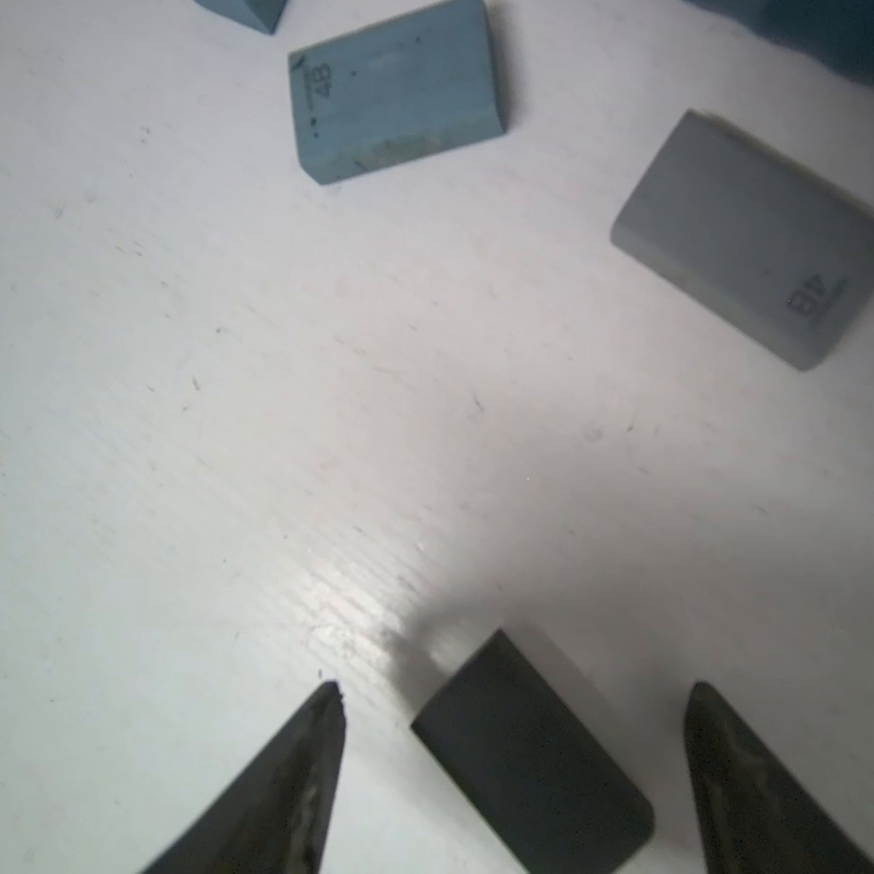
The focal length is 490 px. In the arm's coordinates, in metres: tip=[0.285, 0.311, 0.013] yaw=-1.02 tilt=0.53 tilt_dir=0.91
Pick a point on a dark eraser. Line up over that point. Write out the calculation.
Dark eraser: at (569, 814)
Spot straight below the gripper: (508, 711)
Offset right in the image ≈ 0.012 m
Offset up in the image ≈ -0.017 m
Image right, in the arm's axes = (cos(yaw), sin(yaw)) = (cos(-1.02), sin(-1.02)) = (0.523, -0.852)
Image up, in the arm's axes = (-sin(yaw), cos(yaw)) = (0.852, 0.523)
Move = offset right × image right + offset up × image up = 0.012 × (0.523, -0.852) + (-0.017) × (0.852, 0.523) = (-0.008, -0.019) m
Target = tip + move = (0.285, 0.311) + (-0.008, -0.019) = (0.277, 0.292) m
Length of the move = √((-0.008)² + (-0.019)²) = 0.021 m
Lined up already (within 0.02 m)? 0.021 ≥ 0.02, so no
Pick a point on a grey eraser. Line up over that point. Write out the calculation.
Grey eraser: at (764, 244)
Spot straight below the gripper: (508, 711)
Offset right in the image ≈ 0.046 m
Offset up in the image ≈ 0.082 m
Image right, in the arm's axes = (cos(yaw), sin(yaw)) = (cos(-1.02), sin(-1.02)) = (0.523, -0.852)
Image up, in the arm's axes = (-sin(yaw), cos(yaw)) = (0.852, 0.523)
Move = offset right × image right + offset up × image up = 0.046 × (0.523, -0.852) + 0.082 × (0.852, 0.523) = (0.094, 0.004) m
Target = tip + move = (0.285, 0.311) + (0.094, 0.004) = (0.379, 0.315) m
Length of the move = √(0.094² + 0.004²) = 0.094 m
Lined up already (within 0.02 m)? 0.094 ≥ 0.02, so no
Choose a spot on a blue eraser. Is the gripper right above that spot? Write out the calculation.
Blue eraser: at (395, 95)
Spot straight below the gripper: (508, 711)
Offset right in the image ≈ -0.024 m
Offset up in the image ≈ 0.114 m
Image right, in the arm's axes = (cos(yaw), sin(yaw)) = (cos(-1.02), sin(-1.02)) = (0.523, -0.852)
Image up, in the arm's axes = (-sin(yaw), cos(yaw)) = (0.852, 0.523)
Move = offset right × image right + offset up × image up = -0.024 × (0.523, -0.852) + 0.114 × (0.852, 0.523) = (0.085, 0.080) m
Target = tip + move = (0.285, 0.311) + (0.085, 0.080) = (0.370, 0.391) m
Length of the move = √(0.085² + 0.080²) = 0.117 m
Lined up (within 0.02 m)? 0.117 ≥ 0.02, so no
